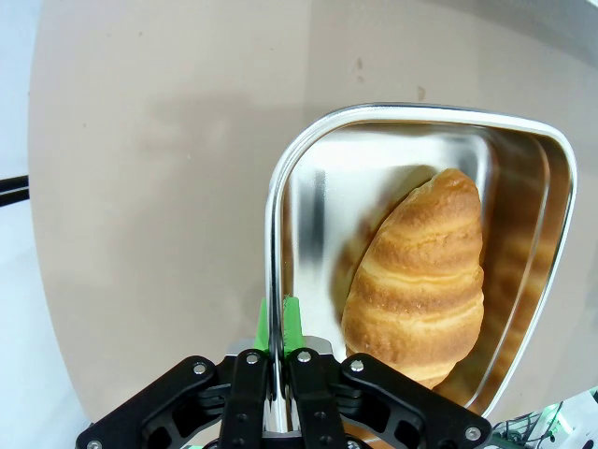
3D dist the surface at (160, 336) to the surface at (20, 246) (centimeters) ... 64
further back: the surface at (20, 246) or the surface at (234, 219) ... surface at (20, 246)
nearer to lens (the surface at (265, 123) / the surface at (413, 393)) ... surface at (413, 393)
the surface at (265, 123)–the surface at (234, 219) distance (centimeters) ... 8
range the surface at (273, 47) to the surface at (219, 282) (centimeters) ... 21
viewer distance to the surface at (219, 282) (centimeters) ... 30
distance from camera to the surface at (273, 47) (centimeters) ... 25
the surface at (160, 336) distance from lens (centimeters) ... 31
